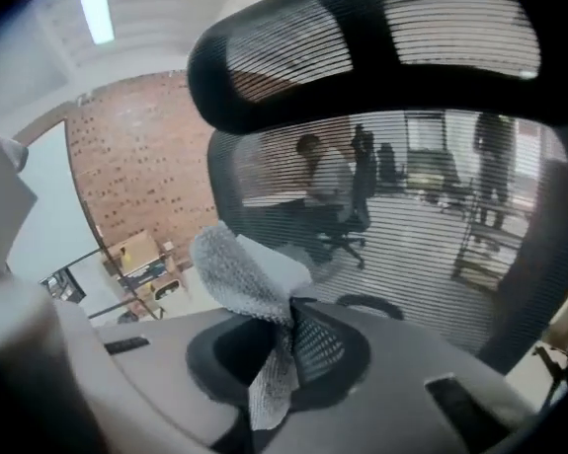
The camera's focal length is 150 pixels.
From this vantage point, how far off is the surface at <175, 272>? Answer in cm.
122 cm
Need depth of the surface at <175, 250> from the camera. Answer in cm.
155 cm
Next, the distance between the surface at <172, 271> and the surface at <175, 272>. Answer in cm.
3 cm
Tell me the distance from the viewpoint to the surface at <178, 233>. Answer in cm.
153 cm
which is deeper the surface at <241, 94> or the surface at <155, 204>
The surface at <155, 204>
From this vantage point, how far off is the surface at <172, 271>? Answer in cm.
119 cm
